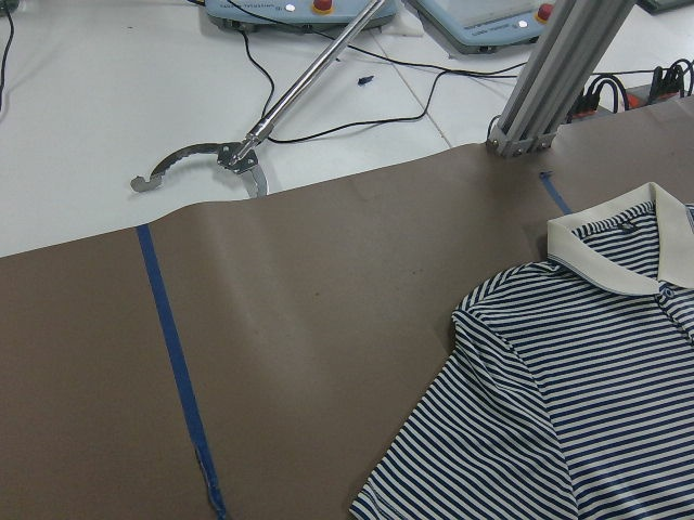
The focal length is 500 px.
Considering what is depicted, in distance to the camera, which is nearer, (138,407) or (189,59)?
(138,407)

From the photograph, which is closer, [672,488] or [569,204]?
[672,488]

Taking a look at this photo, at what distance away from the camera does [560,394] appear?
1.311ft

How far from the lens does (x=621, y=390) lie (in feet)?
1.335

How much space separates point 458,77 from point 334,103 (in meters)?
0.213

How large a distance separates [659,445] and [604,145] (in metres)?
0.343

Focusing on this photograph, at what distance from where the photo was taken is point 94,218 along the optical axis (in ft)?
1.847

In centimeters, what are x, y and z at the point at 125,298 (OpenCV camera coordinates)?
(-17.7, 2.8, 40.2)

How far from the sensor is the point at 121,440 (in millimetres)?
345

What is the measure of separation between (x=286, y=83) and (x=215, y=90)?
102 millimetres

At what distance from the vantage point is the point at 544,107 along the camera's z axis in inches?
19.51

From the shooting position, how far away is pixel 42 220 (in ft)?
1.816

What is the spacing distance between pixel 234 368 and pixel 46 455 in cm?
13.4

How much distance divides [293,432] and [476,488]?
0.135 meters

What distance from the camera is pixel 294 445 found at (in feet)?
1.174

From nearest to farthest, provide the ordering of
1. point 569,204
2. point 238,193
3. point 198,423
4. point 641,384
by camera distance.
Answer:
1. point 198,423
2. point 641,384
3. point 569,204
4. point 238,193

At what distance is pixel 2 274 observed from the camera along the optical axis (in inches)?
15.68

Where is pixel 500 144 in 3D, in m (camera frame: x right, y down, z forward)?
(0.162, -0.125, 0.533)

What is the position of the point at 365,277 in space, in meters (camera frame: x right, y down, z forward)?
(0.016, 0.013, 0.441)

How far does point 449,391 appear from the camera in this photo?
39.2 cm

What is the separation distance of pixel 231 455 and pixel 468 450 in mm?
171

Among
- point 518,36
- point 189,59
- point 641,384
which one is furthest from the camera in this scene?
point 518,36

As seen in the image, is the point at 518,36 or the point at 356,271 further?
the point at 518,36
